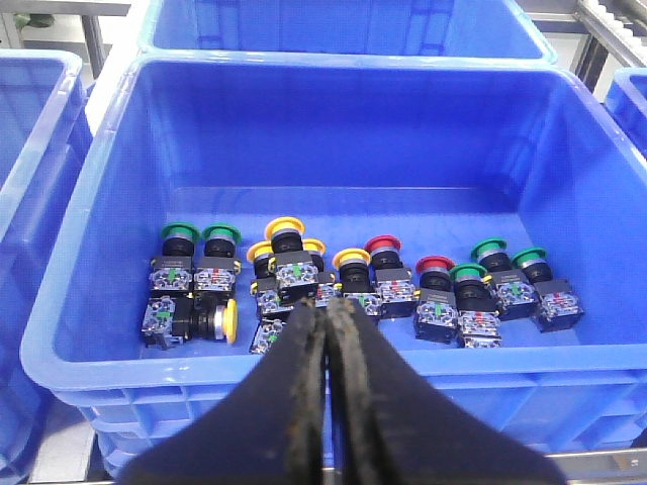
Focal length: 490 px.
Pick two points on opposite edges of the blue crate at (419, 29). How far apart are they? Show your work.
Actual size: about 42.7 cm
Edge pixels: (142, 32), (540, 32)
Apparent size = 540 - 142 = 398 px
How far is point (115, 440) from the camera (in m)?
0.321
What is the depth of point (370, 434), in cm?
6.6
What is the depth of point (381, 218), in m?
0.557
